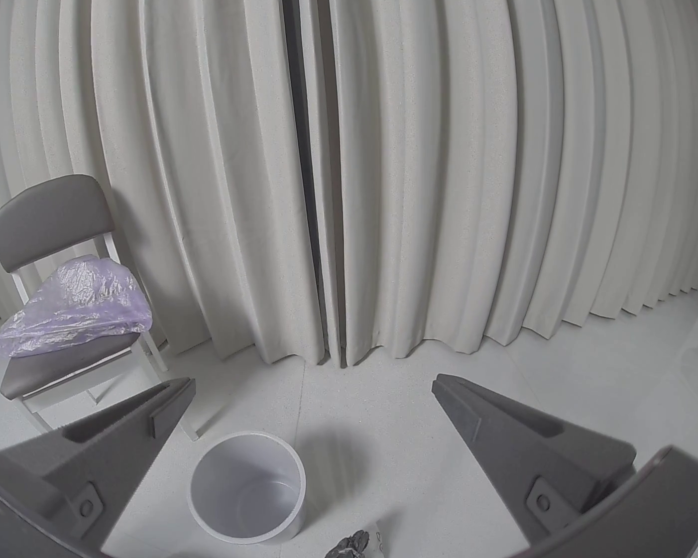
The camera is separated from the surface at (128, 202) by 24.4in.
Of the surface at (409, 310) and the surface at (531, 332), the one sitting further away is the surface at (531, 332).
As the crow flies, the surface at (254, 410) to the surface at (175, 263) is 23.3in.
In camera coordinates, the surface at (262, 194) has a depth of 26.8in.
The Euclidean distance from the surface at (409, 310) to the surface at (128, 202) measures 39.7in.
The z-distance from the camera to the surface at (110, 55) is 15.3in.
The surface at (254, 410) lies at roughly 30.3in from the camera.
